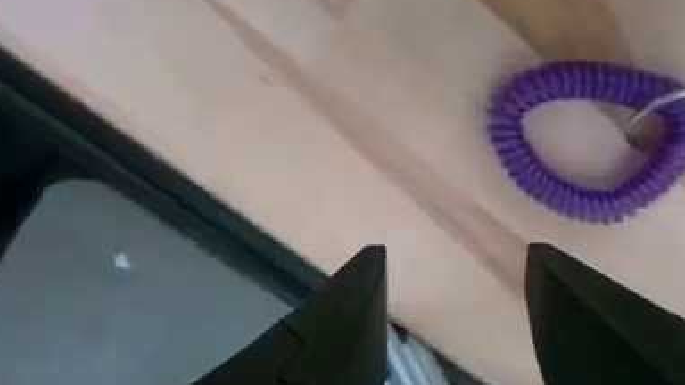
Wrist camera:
side shift to align with the purple keychain: 38 millimeters right.
jaw tips to the purple keychain forward along the gripper's axis: 52 millimeters.
tool-frame up/down offset to the purple keychain: 9 millimeters up.
